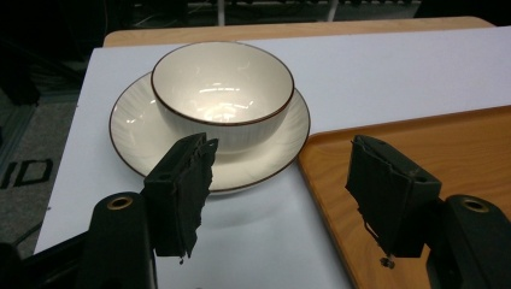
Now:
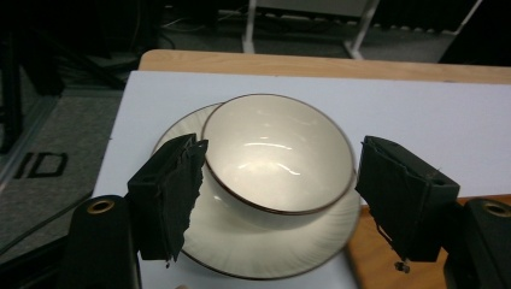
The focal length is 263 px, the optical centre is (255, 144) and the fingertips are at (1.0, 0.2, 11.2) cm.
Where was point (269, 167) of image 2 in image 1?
[223, 108]
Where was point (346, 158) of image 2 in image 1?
[288, 83]
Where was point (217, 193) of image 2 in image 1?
[174, 123]
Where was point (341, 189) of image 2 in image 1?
[284, 103]
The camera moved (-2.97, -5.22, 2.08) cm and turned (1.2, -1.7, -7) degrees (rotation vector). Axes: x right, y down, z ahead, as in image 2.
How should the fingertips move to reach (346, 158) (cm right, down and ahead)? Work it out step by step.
In image 1: (288, 83)
Lens distortion: small
With the camera's turn undone = (288, 83) rotated by (-1.2, 1.7, 7) degrees = (303, 93)
Disparity in y = 93 − 158 = -65 px
Pixels from centre = 93 − 144 = -51 px
Depth = (focal length × move down − pixels from centre × move ahead) / disparity = (263 × (-5.22) − (-51) × 2.08) / (-65) = (-1372.86 − (-106.08)) / (-65) = -1266.78 / (-65) = 19.5 cm
Right of the camera = (x − centre x) × depth / focal length = (346 − 255) × 19.5 / 263 = 6.7 cm
Down from the camera = (y − centre y) × depth / focal length = (158 − 144) × 19.5 / 263 = 1.0 cm
From the fingertips = (right, down, depth) − fingertips = (6.7, 1.0, 19.5) − (1.0, 0.2, 11.2) = (5.7, 0.8, 8.3) cm
Between the fingers? no
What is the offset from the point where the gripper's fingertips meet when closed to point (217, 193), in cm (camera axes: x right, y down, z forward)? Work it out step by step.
In image 1: (174, 123)
Lens distortion: small
With the camera's turn undone = (174, 123) rotated by (-1.2, 1.7, 7) degrees = (185, 120)
Disparity in y = 120 − 193 = -73 px
Pixels from centre = 120 − 144 = -24 px
Depth = (focal length × move down − pixels from centre × move ahead) / disparity = (263 × (-5.22) − (-24) × 2.08) / (-73) = (-1372.86 − (-49.92)) / (-73) = -1322.94 / (-73) = 18.1 cm
Right of the camera = (x − centre x) × depth / focal length = (217 − 255) × 18.1 / 263 = -2.6 cm
Down from the camera = (y − centre y) × depth / focal length = (193 − 144) × 18.1 / 263 = 3.4 cm
From the fingertips = (right, down, depth) − fingertips = (-2.6, 3.4, 18.1) − (1.0, 0.2, 11.2) = (-3.6, 3.2, 6.9) cm
Between the fingers? no
